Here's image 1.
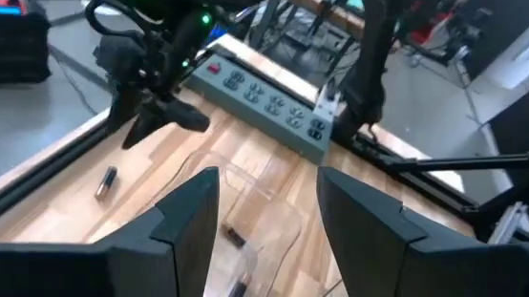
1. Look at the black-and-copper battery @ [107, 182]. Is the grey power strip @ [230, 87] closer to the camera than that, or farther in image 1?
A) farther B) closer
A)
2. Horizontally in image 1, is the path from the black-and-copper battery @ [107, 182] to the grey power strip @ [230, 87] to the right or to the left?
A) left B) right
B)
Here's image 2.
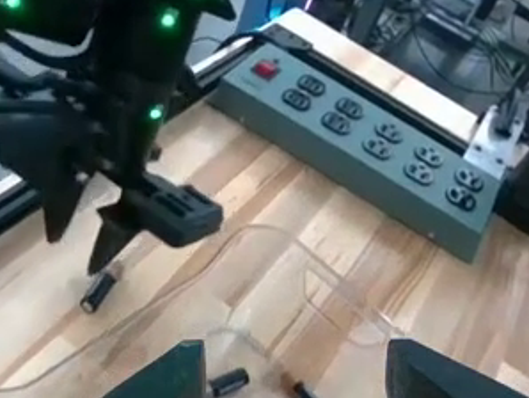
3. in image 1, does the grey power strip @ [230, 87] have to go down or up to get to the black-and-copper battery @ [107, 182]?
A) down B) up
A)
